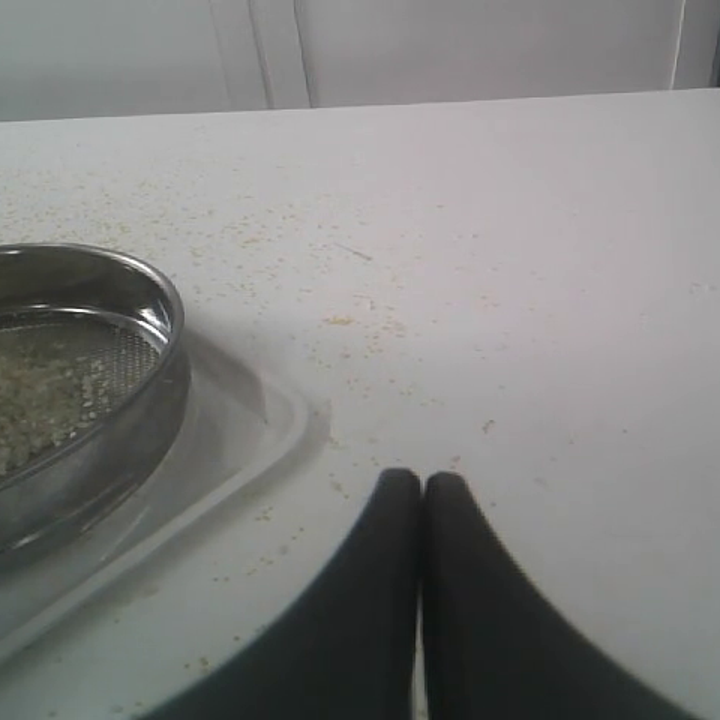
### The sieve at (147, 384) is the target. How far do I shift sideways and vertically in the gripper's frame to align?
left 10.9 centimeters / down 5.5 centimeters

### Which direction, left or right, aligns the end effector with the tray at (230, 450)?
left

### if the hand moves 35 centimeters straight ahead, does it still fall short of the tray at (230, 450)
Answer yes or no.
no

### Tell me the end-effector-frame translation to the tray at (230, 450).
left 8.4 centimeters / down 9.8 centimeters / forward 19.5 centimeters

